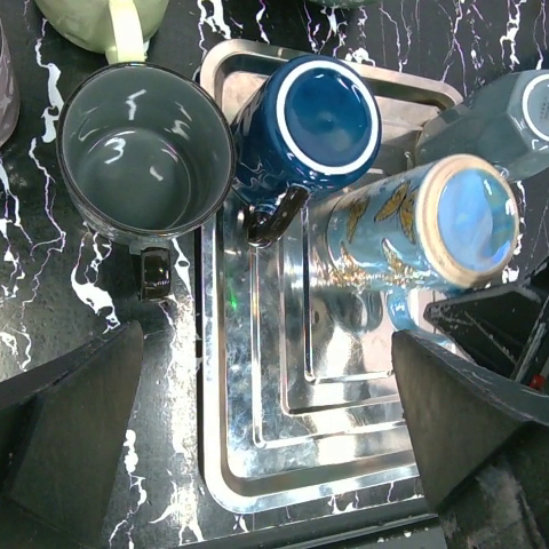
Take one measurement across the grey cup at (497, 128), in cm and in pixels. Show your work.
True size ≈ 7.4 cm
Endpoints: (476, 93), (527, 177)
Apparent size = √((527 - 476)² + (177 - 93)²) = 98 px
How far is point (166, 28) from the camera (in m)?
0.32
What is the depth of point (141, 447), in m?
0.30
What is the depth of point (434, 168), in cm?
27.1
